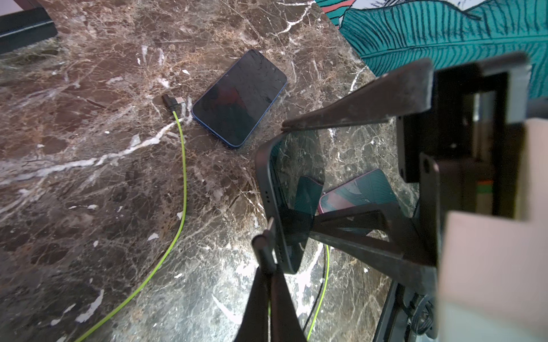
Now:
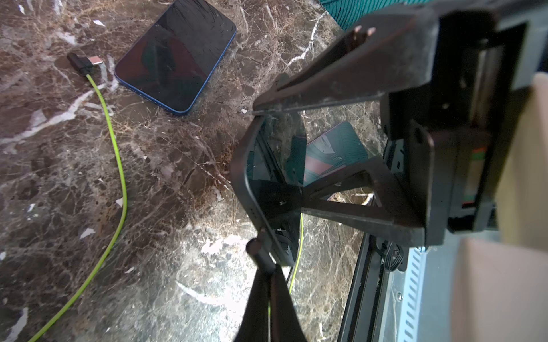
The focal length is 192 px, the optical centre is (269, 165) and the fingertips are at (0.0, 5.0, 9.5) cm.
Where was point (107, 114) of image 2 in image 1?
[182, 142]
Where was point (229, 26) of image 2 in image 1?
[280, 77]
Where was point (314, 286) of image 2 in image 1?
[334, 331]
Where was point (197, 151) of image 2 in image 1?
[243, 180]
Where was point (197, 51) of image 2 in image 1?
[253, 96]
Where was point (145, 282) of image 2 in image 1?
[188, 289]
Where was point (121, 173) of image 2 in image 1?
[184, 191]
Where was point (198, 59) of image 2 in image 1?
[253, 103]
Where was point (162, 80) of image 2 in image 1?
[224, 118]
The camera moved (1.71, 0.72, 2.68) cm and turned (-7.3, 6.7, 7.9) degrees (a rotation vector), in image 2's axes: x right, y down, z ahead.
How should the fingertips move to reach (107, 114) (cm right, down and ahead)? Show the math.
In image 1: (182, 142)
Lens distortion: small
Corrected for the turn = (182, 142) rotated by (7.3, -6.7, -7.9) degrees = (147, 129)
Parallax in x = 147 - 107 = 40 px
Pixels from centre = 147 - 269 = -122 px
Depth = (focal length * move right - pixels from centre * move ahead) / parallax = (192 * 1.71 - (-122) * 2.68) / 40 = (328.32 - (-326.96)) / 40 = 655.28 / 40 = 16.4 cm
Right of the camera ≈ -13.8 cm
Down from the camera ≈ -4.1 cm
Offset = (right, down, depth) - fingertips = (-13.8, -4.1, 16.4) - (0.0, 5.0, 9.5) = (-13.8, -9.1, 6.9) cm
Is that point where the fingertips would close? no
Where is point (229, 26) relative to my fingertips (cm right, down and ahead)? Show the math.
In image 1: (280, 77)
Lens distortion: small, but non-square pixels can throw off triangulation
Depth by eye ≈ 24.6 cm
Right of the camera ≈ -5.1 cm
Down from the camera ≈ -16.6 cm
Offset = (right, down, depth) - fingertips = (-5.1, -16.6, 24.6) - (0.0, 5.0, 9.5) = (-5.1, -21.6, 15.1) cm
Is that point where the fingertips would close? no
